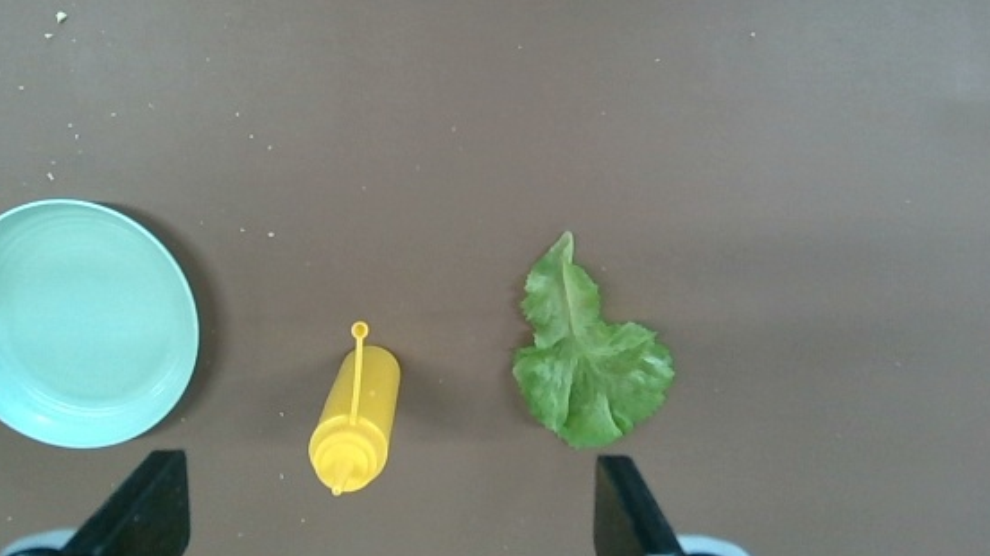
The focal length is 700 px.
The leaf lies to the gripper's right.
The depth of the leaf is 0.545 meters.
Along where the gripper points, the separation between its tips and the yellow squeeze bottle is 0.236 meters.
